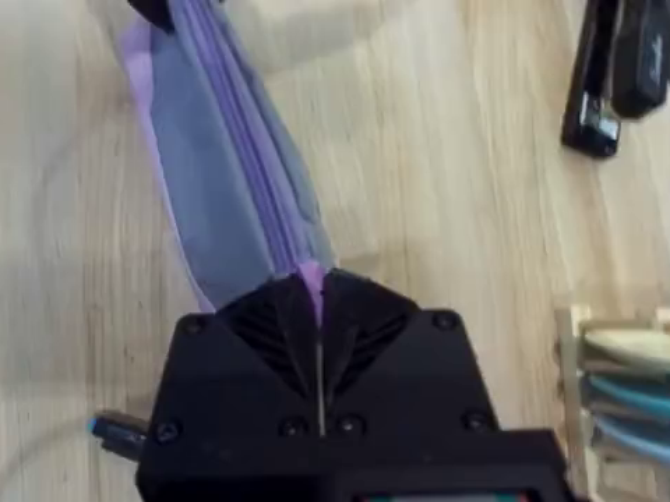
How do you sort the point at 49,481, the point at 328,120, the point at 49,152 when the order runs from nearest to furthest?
the point at 49,481, the point at 49,152, the point at 328,120

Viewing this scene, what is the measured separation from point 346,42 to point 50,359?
27.7cm

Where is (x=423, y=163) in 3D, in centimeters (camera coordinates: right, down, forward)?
(6.1, -6.1, 35.7)

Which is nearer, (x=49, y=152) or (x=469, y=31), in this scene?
(x=49, y=152)

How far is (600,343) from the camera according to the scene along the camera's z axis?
0.315m

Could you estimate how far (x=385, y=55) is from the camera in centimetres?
36.5

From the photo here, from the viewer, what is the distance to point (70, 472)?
271mm

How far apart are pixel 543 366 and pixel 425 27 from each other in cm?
25.6

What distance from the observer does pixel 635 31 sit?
1.175ft

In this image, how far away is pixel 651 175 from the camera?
406mm

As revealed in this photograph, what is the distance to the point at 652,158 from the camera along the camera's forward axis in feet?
1.344

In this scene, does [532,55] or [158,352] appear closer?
[158,352]

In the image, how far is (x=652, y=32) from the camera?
0.351m

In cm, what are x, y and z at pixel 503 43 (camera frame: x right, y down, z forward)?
(12.8, -15.8, 39.2)

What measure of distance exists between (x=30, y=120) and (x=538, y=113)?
348mm

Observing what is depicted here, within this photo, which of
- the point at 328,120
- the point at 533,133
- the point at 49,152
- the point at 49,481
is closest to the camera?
the point at 49,481

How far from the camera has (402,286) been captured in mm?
338

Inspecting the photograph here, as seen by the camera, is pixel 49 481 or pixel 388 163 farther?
pixel 388 163

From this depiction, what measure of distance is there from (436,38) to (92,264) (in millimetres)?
285

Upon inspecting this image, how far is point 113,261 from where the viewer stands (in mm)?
294

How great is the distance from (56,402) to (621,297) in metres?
0.378

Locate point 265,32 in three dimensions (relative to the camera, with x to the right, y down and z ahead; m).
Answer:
(-0.047, -0.149, 0.344)

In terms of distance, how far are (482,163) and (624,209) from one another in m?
0.120
